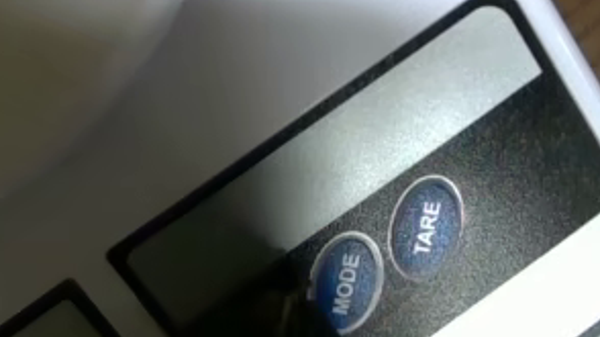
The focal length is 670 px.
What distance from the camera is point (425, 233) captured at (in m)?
0.099

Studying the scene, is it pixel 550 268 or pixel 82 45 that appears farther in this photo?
pixel 550 268

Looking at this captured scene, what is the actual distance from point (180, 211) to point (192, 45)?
2.3 centimetres

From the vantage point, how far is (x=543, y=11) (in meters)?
0.096

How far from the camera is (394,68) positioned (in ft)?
0.307

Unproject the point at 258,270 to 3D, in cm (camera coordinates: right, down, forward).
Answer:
(-0.6, 1.4, 9.6)

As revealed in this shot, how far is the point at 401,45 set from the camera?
9.3 centimetres

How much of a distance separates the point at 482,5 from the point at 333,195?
3.4 cm

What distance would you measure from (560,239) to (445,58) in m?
0.033

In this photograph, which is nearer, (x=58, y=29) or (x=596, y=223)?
(x=58, y=29)

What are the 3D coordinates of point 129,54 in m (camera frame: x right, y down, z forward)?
(-0.021, -0.014, 0.081)

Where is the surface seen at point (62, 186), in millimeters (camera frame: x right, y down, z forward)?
(-32, 2, 89)

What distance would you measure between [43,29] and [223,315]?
1.71 inches

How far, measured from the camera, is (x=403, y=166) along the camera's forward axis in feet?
0.316

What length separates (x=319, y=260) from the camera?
97mm

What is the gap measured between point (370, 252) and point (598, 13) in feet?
0.203

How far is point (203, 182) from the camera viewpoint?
92mm

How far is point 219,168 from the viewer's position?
0.092 meters

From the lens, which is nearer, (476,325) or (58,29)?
(58,29)

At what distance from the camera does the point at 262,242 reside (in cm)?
9.5
